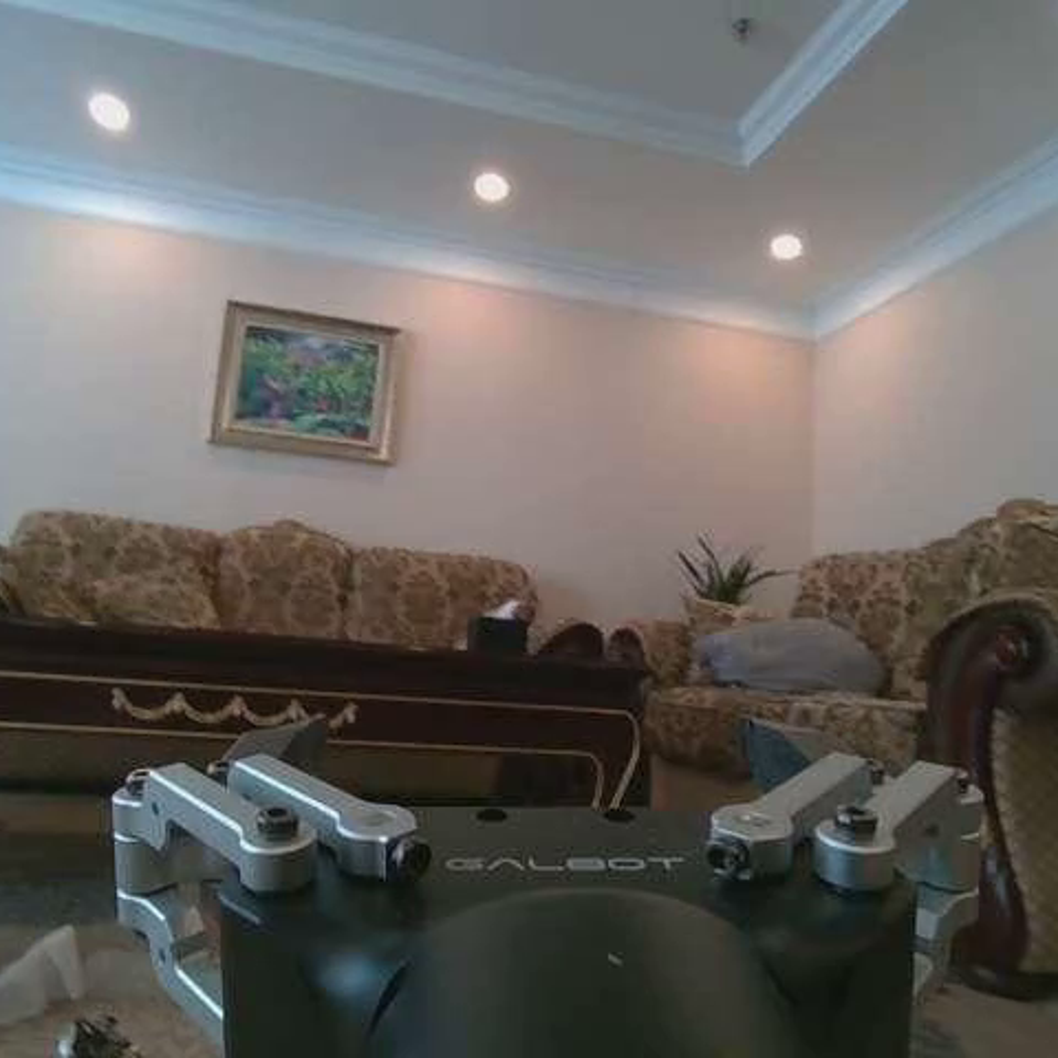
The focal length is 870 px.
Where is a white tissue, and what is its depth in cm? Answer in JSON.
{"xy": [29, 975], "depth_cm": 110.5}
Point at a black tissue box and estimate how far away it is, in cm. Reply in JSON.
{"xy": [503, 629], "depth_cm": 203.9}
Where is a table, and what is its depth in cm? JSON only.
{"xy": [241, 686], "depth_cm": 170.2}
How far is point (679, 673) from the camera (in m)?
2.808
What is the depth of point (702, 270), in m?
4.459
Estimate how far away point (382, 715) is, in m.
1.767
